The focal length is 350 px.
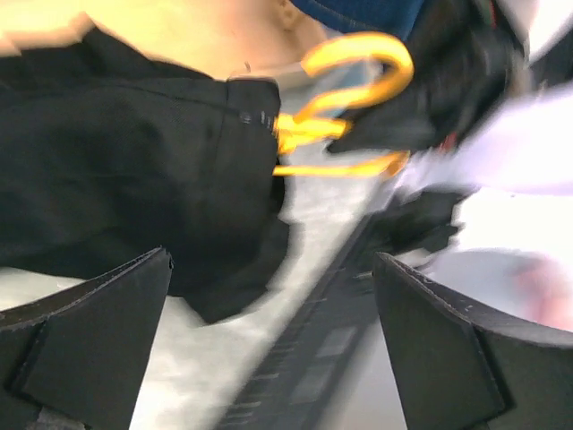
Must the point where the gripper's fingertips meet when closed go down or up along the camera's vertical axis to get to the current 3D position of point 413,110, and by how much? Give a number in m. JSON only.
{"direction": "up", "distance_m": 0.086}

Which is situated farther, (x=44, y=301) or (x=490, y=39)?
(x=490, y=39)

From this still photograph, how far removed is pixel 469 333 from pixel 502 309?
789 mm

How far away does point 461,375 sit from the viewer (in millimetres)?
75

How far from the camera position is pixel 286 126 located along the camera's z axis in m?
0.23

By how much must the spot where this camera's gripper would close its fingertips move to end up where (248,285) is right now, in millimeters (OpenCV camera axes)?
(-33, 55, 226)

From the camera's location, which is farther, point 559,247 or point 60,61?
point 559,247

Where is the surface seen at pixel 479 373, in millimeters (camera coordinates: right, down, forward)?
(38, 31, 68)

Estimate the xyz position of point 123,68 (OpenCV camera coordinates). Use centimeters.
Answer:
(-17.2, -15.8, 36.8)

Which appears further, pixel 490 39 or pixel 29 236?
pixel 29 236

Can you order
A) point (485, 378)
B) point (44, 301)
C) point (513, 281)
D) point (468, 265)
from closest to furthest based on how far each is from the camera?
point (485, 378) → point (44, 301) → point (468, 265) → point (513, 281)

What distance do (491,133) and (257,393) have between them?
0.61 metres

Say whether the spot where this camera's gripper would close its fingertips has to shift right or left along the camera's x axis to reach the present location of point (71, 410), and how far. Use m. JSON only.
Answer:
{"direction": "left", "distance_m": 0.045}

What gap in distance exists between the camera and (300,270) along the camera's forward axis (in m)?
0.50

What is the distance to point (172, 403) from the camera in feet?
1.24

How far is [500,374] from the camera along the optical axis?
0.06 m

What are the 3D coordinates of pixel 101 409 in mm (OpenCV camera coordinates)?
(-50, 53, 95)

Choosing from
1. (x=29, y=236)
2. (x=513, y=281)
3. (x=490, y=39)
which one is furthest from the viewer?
(x=513, y=281)

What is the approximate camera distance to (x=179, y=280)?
1.178ft

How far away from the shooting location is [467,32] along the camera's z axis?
19.9 cm

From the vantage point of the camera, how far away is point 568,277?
34.28 inches

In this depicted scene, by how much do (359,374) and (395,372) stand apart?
0.43 m

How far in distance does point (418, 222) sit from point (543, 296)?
0.56m

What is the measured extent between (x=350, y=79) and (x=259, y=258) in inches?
12.89

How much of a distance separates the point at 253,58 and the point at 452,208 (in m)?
0.36

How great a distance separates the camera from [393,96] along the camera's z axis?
0.23 meters

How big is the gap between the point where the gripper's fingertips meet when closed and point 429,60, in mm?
165
